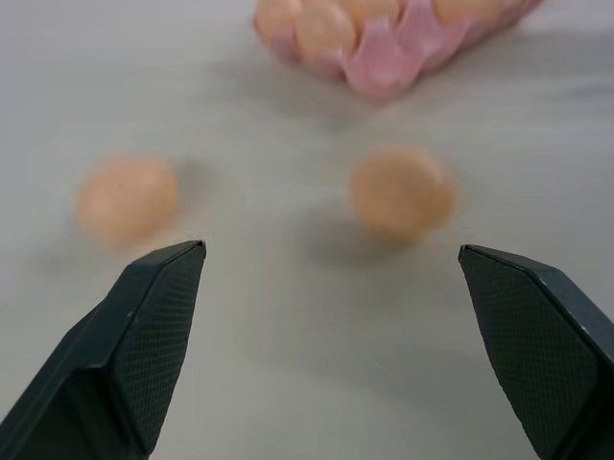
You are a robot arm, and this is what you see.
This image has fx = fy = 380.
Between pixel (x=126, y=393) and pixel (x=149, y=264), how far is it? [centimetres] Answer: approximately 2.5cm
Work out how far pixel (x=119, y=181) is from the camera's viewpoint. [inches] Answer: approximately 7.0in
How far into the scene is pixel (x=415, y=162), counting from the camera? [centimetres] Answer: approximately 16.0cm
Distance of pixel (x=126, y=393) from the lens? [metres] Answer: approximately 0.060m
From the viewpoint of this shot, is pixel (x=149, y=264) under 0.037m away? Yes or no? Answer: no
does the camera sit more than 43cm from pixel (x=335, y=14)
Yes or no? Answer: no
